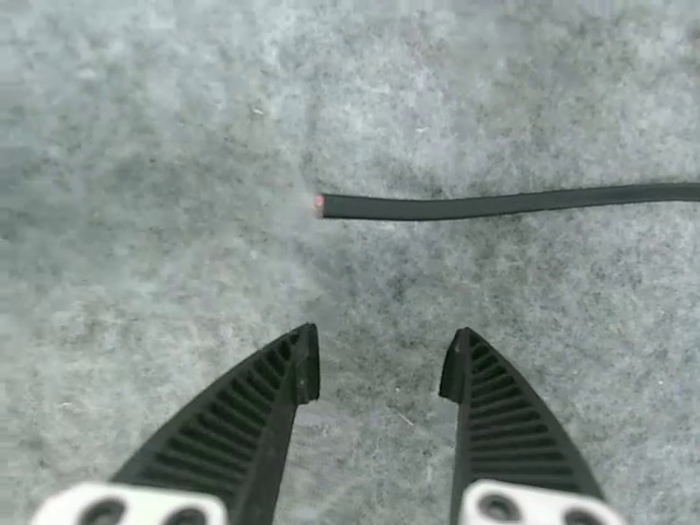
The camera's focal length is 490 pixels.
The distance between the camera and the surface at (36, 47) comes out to 12.7 centimetres.
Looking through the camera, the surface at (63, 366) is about 12.9 centimetres away.
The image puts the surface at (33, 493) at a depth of 12.8 centimetres.
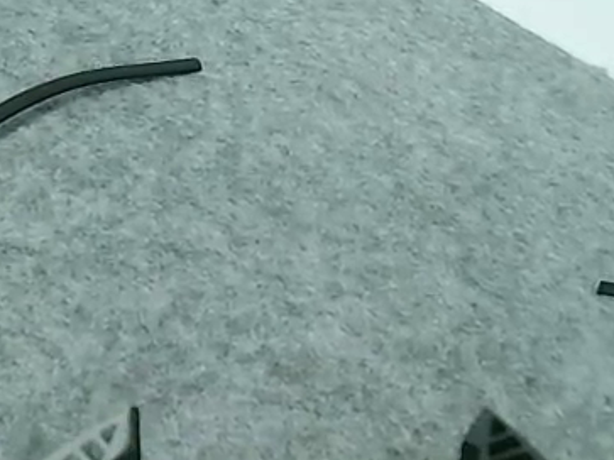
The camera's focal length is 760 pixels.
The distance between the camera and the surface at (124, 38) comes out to 27.9 centimetres.
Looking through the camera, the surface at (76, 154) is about 23.5 centimetres away.
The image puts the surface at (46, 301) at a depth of 19.7 centimetres.
